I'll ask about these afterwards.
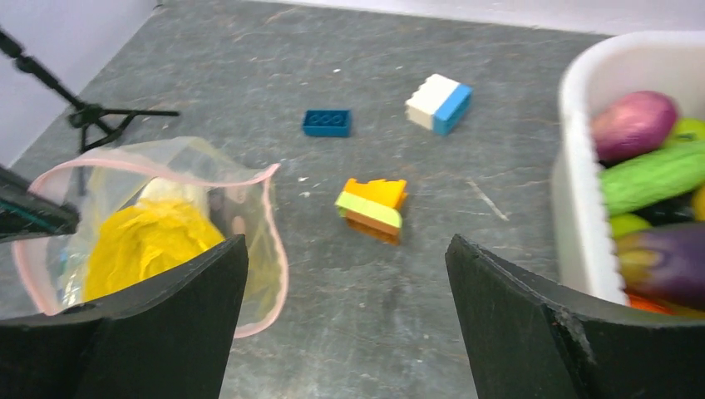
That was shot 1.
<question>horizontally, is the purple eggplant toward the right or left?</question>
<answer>right</answer>
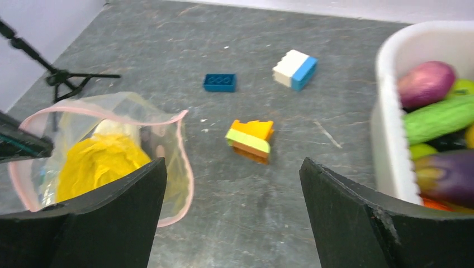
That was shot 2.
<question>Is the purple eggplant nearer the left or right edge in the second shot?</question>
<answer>right</answer>
